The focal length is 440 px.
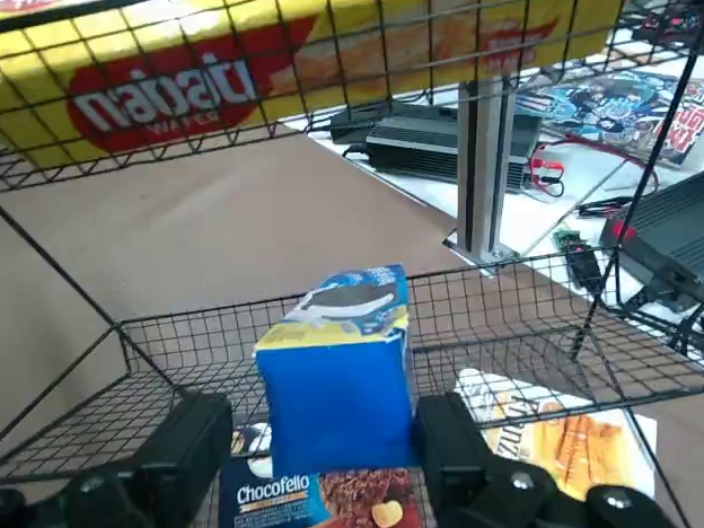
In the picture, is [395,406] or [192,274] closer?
[395,406]

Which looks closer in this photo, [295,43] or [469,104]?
[295,43]

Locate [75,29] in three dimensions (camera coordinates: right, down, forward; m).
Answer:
(-0.073, -0.061, 0.114)

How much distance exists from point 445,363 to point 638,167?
43.0cm

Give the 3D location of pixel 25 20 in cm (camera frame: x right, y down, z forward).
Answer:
(-8.0, -5.9, 10.7)

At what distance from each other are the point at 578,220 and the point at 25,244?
876 millimetres

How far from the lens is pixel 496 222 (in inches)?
20.57

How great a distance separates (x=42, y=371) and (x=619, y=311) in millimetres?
692

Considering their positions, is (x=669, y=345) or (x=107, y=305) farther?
(x=107, y=305)

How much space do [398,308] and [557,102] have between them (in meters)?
0.699

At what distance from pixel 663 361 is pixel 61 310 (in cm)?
74.9

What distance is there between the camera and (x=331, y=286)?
11.22 inches

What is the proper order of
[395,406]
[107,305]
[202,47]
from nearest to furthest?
[202,47] < [395,406] < [107,305]

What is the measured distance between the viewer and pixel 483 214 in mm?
491

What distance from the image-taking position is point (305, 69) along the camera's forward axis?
127mm

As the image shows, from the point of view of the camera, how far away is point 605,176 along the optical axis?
2.032 feet

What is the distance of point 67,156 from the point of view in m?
0.144

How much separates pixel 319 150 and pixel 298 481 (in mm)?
577

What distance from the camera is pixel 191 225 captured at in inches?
27.53

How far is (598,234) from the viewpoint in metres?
0.551

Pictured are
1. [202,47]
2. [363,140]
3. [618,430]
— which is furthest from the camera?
[363,140]

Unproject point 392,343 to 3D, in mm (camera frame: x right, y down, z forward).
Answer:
(14, 28, 156)

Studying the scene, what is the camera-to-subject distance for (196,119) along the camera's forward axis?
14.0 centimetres
